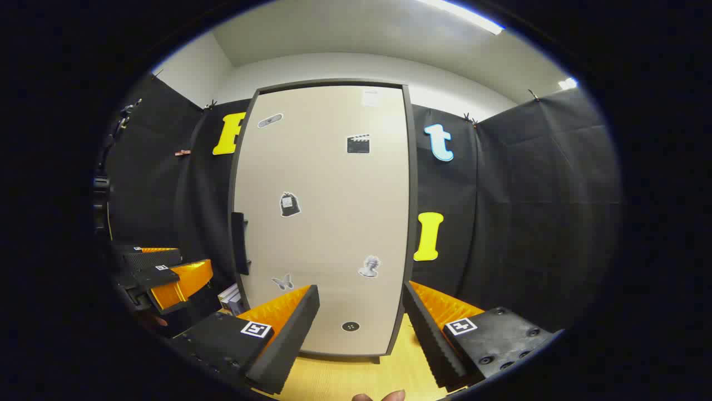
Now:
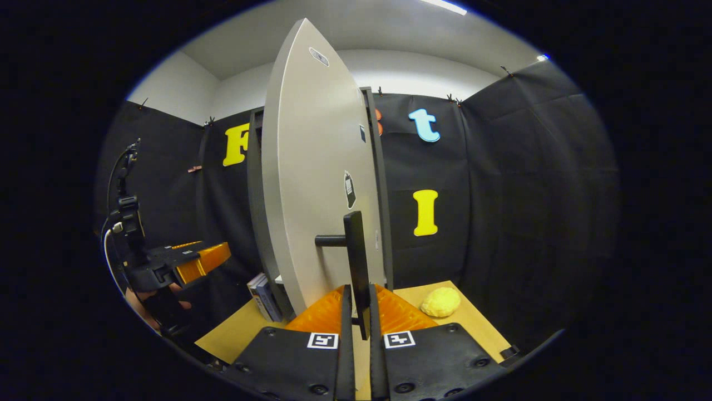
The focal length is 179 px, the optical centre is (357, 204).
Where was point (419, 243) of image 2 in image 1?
[416, 268]
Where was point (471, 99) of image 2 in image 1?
[489, 120]
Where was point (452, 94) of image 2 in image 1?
[469, 114]
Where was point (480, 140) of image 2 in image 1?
[492, 165]
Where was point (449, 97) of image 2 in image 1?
[466, 116]
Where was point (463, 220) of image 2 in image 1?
[462, 247]
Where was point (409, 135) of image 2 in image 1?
[422, 151]
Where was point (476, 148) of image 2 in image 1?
[487, 173]
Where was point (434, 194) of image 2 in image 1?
[439, 217]
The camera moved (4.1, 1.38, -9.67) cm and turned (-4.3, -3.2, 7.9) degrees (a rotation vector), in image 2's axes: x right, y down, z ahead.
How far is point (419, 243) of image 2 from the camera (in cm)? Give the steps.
Same point in image 1: (416, 268)
Lens distortion: too large to triangulate
Depth: about 102.0 cm
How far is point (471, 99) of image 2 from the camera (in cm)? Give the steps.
Same point in image 1: (489, 120)
Lens distortion: too large to triangulate
Depth: about 78.3 cm
